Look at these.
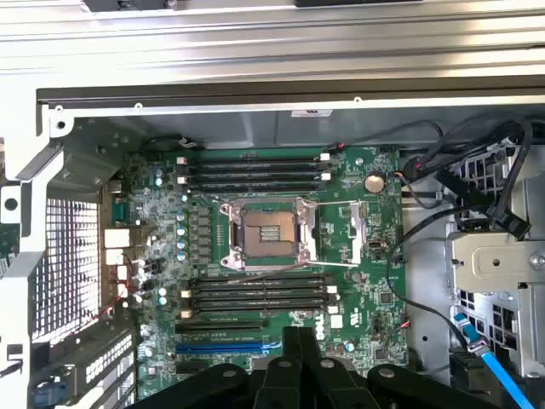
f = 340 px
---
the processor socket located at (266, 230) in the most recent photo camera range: 355 millimetres
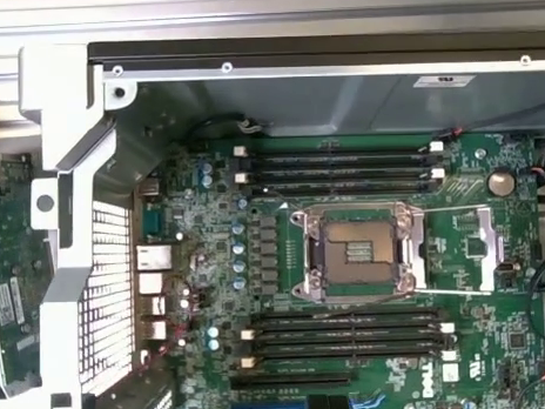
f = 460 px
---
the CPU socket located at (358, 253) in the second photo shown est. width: 87 millimetres
